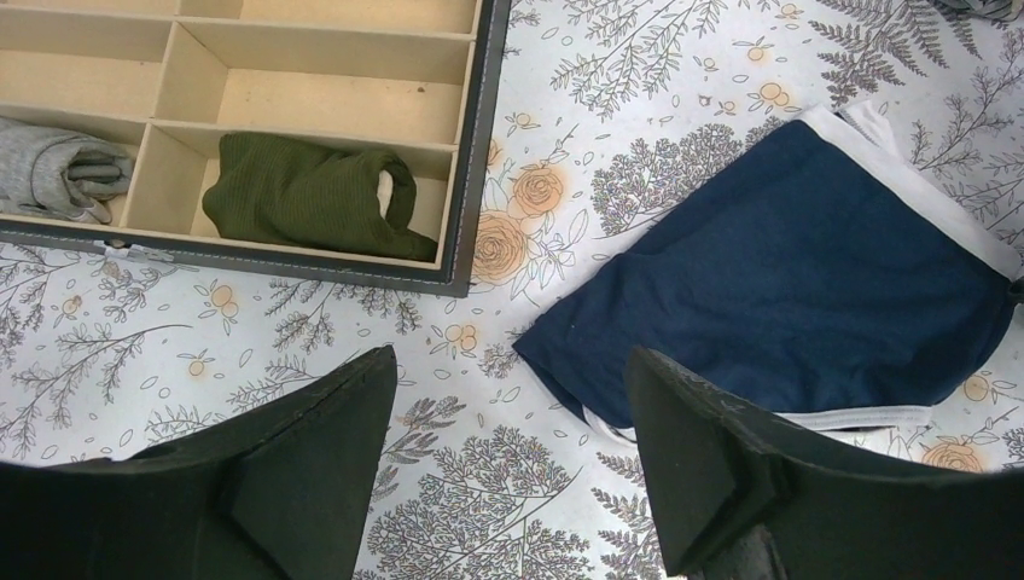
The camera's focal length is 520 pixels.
the dark green roll at pixel (320,199) major axis length: 0.09 metres
the grey roll at pixel (60,169) camera range: 0.26 metres
the grey roll at pixel (60,169) to the dark green roll at pixel (320,199) dist: 0.14 metres
the dark green roll at pixel (320,199) z-depth: 0.24 metres
